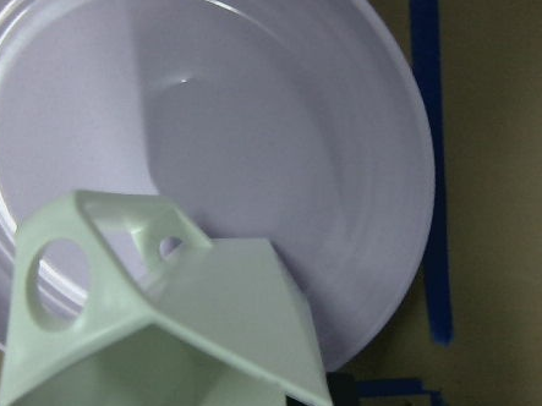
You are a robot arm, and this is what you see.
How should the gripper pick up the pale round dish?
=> Grasp it gently by the rim and keep it level while lifting.
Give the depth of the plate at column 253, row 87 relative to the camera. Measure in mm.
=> 206
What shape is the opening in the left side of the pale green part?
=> The opening is a rounded oval.
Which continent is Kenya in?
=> Kenya is in Africa.
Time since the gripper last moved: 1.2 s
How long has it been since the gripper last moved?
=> It has been 1.2 s since the gripper last moved.
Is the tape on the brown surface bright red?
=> No, the tape is blue.
